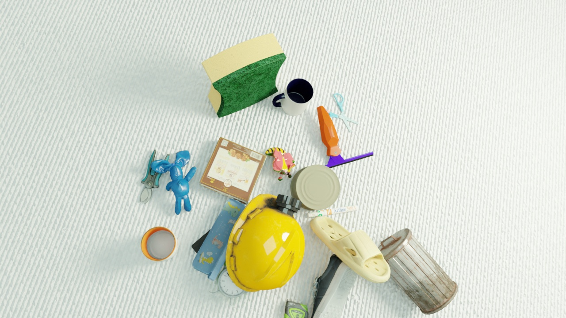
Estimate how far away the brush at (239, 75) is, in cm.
109.0
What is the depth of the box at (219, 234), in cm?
105.7
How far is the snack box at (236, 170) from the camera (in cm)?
112.9
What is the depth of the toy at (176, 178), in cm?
108.5
